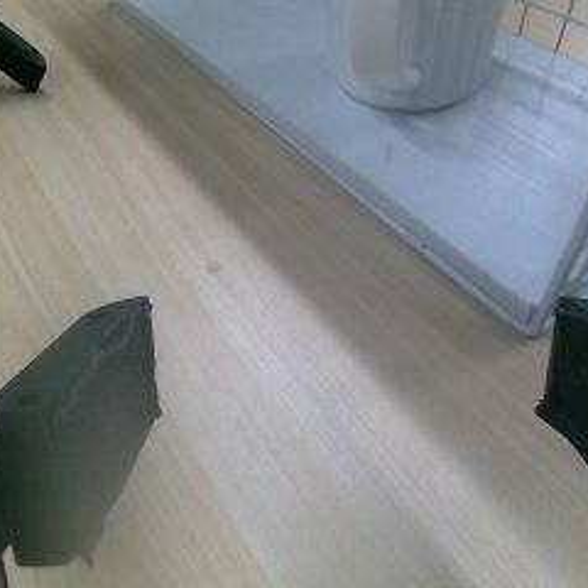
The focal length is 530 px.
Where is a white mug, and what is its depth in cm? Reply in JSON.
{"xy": [407, 45], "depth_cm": 23.1}
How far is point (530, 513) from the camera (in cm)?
15.0
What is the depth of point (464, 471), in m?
0.158
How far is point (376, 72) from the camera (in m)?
0.247
